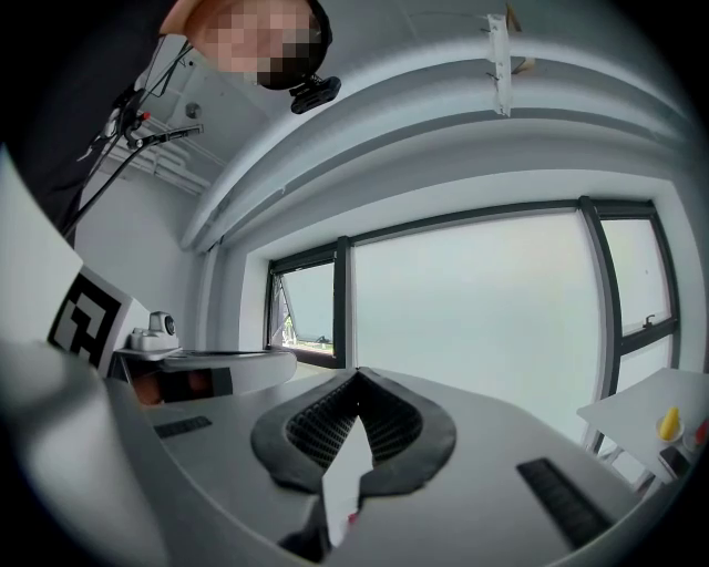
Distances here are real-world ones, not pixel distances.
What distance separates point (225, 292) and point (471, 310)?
7.067ft

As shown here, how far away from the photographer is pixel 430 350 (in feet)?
2.835

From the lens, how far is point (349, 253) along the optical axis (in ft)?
3.822

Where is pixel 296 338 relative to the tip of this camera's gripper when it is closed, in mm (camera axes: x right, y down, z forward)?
(-610, 512, 1515)

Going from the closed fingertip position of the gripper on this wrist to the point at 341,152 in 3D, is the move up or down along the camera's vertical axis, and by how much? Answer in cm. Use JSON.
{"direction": "up", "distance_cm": 68.0}

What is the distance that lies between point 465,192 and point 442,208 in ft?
0.534

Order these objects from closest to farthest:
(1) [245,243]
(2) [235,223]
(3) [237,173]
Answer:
(3) [237,173], (2) [235,223], (1) [245,243]

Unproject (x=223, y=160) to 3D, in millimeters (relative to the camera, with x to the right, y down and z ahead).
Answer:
(-1802, -1670, 1602)

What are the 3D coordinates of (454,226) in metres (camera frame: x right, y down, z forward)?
(0.587, -0.341, 0.894)

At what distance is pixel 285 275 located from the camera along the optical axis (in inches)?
62.92

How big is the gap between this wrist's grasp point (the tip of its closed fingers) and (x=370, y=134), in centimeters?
86.4

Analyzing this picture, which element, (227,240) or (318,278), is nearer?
(318,278)

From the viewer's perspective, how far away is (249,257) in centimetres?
140.0

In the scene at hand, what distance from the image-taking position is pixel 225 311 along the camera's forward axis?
4.833 ft

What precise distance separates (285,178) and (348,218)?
432mm

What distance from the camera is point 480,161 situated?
0.558 meters

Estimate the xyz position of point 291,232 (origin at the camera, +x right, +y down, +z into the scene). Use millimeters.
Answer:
(-441, -351, 1078)

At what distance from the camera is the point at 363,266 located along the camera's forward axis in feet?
3.771

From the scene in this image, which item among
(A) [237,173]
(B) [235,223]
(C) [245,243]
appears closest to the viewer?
(A) [237,173]

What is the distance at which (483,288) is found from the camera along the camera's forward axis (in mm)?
780

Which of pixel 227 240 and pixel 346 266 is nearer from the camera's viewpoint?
pixel 346 266

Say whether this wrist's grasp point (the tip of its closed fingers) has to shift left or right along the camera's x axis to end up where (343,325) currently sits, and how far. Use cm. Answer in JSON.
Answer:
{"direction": "left", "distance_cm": 7.3}

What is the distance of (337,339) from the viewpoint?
105.1 cm

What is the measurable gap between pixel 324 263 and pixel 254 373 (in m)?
1.202

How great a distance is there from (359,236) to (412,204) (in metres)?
0.441

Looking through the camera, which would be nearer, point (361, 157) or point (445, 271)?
point (361, 157)

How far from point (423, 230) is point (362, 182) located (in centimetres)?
46.6
